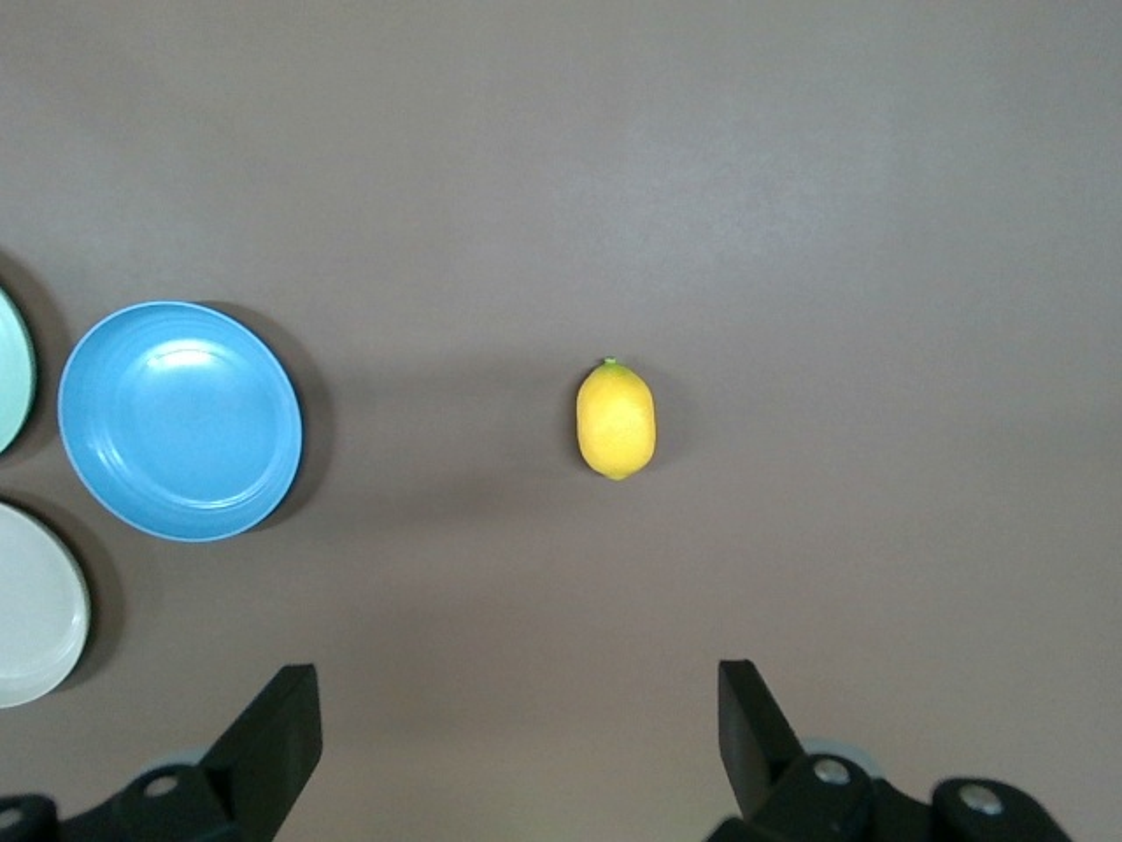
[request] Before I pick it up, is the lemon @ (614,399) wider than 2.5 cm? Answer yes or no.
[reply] yes
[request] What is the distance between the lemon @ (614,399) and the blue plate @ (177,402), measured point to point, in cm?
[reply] 36.4 cm
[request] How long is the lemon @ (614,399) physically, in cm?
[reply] 9.2 cm
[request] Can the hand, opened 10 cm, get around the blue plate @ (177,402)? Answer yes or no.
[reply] no
